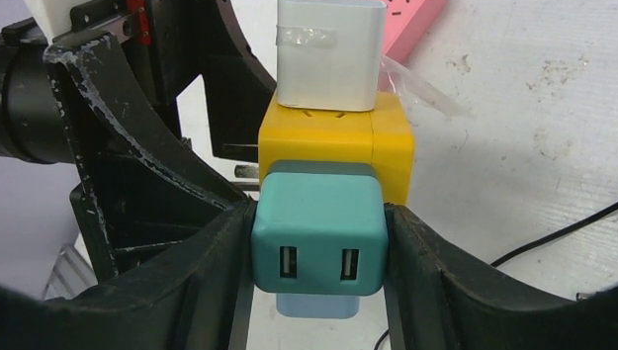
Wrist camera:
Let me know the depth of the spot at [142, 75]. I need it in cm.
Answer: Around 18.6cm.
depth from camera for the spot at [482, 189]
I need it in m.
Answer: Around 0.283m.
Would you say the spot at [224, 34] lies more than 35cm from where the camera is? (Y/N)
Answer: N.
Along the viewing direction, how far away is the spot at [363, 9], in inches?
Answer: Around 6.2in.
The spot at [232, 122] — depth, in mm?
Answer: Around 242mm.
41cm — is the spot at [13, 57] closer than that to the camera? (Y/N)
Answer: Y.
